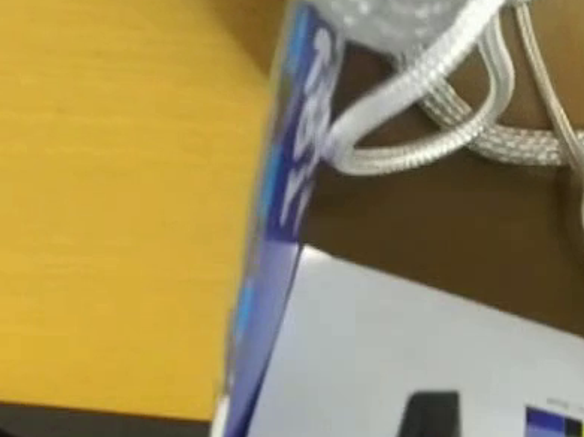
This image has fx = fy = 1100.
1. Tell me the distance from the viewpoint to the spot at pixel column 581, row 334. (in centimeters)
26.7
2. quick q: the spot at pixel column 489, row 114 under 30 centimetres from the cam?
Nope
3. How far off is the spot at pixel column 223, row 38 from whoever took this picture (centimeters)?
41.6
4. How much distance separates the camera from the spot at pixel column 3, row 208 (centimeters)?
45.9
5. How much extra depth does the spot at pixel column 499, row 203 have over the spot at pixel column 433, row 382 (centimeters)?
16.5
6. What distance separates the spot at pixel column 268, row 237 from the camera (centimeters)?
20.7
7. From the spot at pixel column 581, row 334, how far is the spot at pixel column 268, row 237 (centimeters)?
10.0
